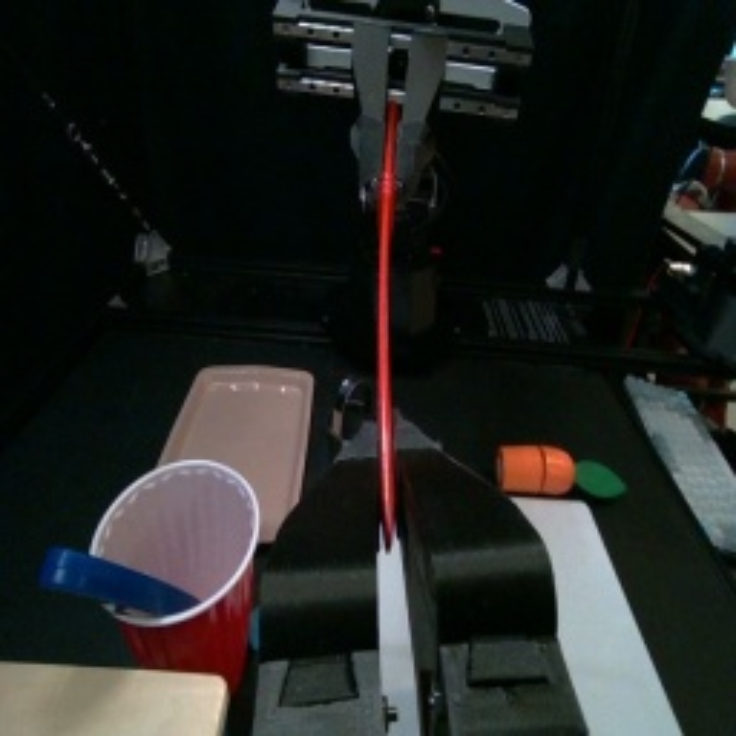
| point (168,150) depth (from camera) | 85.2 cm |
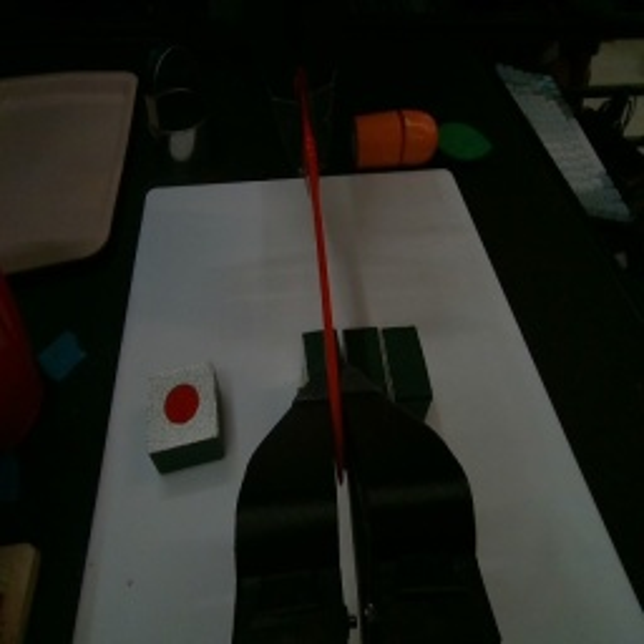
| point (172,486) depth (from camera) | 22.7 cm |
